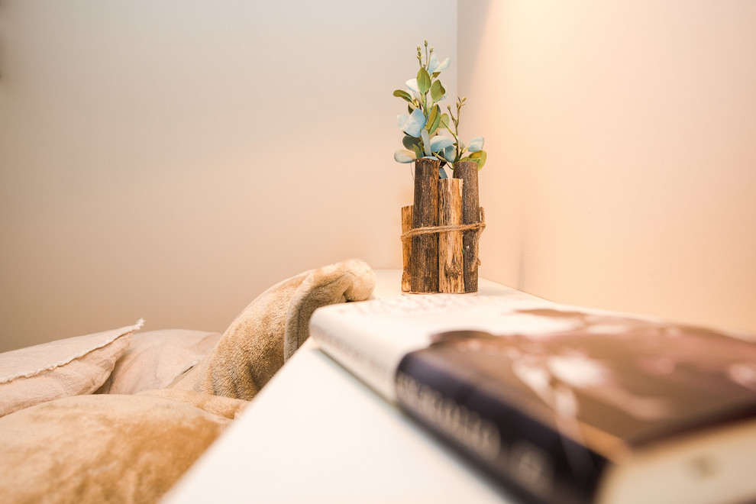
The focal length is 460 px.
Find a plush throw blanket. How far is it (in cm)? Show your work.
Location: (275, 330)
Edge pixels: (177, 388), (362, 261)
Apparent size = √((362 − 177)² + (388 − 261)²) = 224 px
True size ≈ 20.7 cm
Depth = focal length × true size ÷ apparent size = 460 × 20.7 ÷ 224 = 42.5 cm
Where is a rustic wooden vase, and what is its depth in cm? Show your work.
Location: (441, 230)
Edge pixels: (437, 291), (438, 161)
Apparent size = √((438 − 437)² + (291 − 161)²) = 130 px
True size ≈ 12.5 cm
Depth = focal length × true size ÷ apparent size = 460 × 12.5 ÷ 130 = 44.2 cm
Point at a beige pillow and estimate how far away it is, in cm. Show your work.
Location: (158, 360)
Edge pixels: (97, 392), (216, 332)
Apparent size = √((216 − 97)² + (392 − 332)²) = 133 px
True size ≈ 16.7 cm
Depth = focal length × true size ÷ apparent size = 460 × 16.7 ÷ 133 = 57.8 cm
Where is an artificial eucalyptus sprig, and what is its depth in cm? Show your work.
Location: (433, 118)
Edge pixels: (418, 46), (445, 176)
Apparent size = √((445 − 418)² + (176 − 46)²) = 133 px
True size ≈ 13.7 cm
Depth = focal length × true size ÷ apparent size = 460 × 13.7 ÷ 133 = 47.4 cm
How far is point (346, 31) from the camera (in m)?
0.825
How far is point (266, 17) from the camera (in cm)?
83.0
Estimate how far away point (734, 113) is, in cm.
25.9
